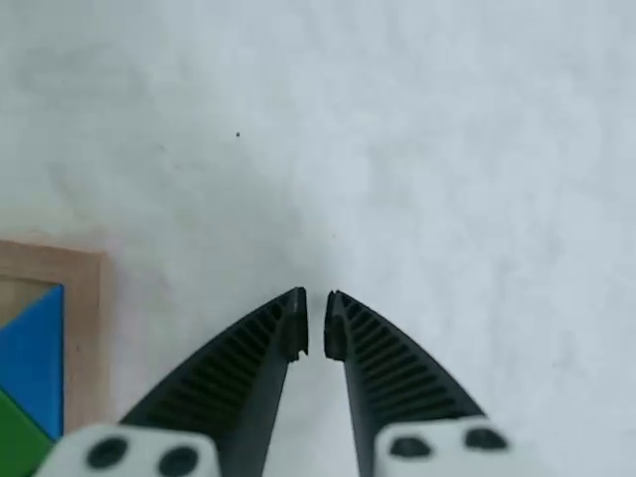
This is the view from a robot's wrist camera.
**Question:** How far away from the viewer does the spot at pixel (521, 192) sit?
**Answer:** 12.1 centimeters

**Question:** what depth is the spot at pixel (365, 72) at
**Answer:** 11.4 centimeters

**Question:** Camera-to-spot at pixel (137, 66) range?
**Answer:** 11.4 centimeters

